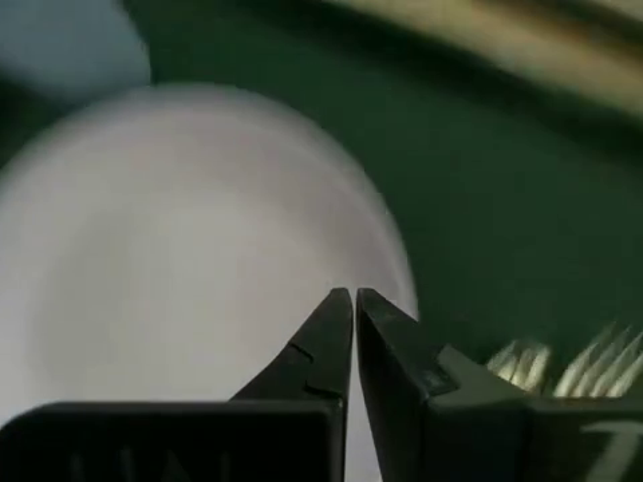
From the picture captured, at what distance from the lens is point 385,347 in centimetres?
7.8

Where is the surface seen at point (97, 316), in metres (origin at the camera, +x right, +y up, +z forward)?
(-0.130, -0.044, 0.251)

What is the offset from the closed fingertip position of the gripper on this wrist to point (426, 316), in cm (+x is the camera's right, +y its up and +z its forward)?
(4.7, -2.2, 12.7)

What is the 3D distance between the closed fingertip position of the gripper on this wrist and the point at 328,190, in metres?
0.125

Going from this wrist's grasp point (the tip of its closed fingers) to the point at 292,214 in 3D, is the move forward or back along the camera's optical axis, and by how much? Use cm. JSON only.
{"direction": "forward", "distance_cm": 13.1}

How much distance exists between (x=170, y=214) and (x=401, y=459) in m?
0.215

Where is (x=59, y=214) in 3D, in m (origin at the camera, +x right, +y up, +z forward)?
(-0.156, 0.016, 0.257)

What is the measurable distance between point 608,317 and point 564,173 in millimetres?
80

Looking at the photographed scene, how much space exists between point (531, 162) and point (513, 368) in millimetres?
113

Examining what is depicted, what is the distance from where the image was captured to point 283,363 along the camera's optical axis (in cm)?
6.8

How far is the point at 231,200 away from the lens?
24.9 centimetres

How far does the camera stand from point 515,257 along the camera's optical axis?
23.7cm

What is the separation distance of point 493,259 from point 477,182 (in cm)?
4.4

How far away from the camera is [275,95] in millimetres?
270

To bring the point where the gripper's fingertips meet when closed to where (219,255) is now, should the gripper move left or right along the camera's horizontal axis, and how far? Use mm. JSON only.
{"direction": "left", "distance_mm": 68}

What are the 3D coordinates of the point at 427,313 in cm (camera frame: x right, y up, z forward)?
(5.8, -4.0, 23.7)

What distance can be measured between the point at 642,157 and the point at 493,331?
0.124m

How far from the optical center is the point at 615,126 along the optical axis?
239mm

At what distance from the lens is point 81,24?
229 millimetres

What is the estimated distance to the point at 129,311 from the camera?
0.820 ft

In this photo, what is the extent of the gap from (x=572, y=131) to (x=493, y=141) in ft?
0.140

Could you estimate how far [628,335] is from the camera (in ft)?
0.733
